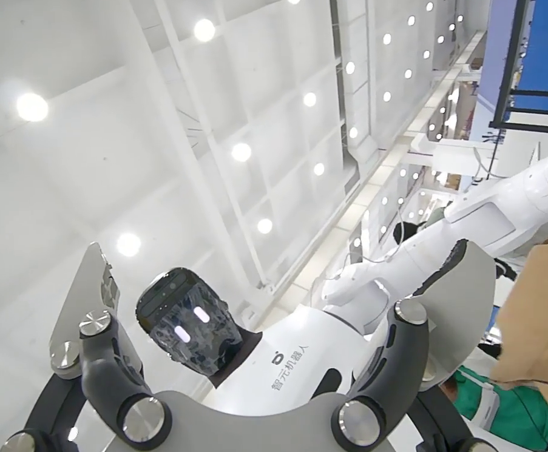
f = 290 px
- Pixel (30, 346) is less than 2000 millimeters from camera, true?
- no
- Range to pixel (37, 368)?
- about 297.3 centimeters
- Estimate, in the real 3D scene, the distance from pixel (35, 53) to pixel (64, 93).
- about 36.1 centimeters
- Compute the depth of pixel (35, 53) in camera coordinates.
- about 223.1 centimeters
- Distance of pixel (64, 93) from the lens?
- about 243.9 centimeters
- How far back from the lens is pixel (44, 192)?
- about 258.5 centimeters
